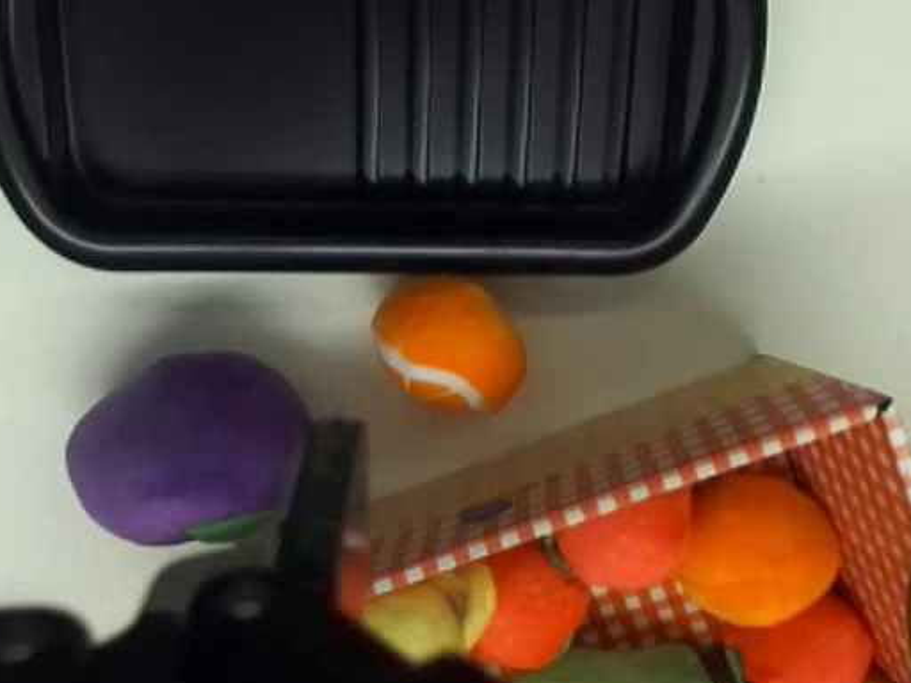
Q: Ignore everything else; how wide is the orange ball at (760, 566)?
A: I'd say 0.055 m.
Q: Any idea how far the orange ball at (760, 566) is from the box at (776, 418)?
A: Roughly 0.078 m in a straight line.
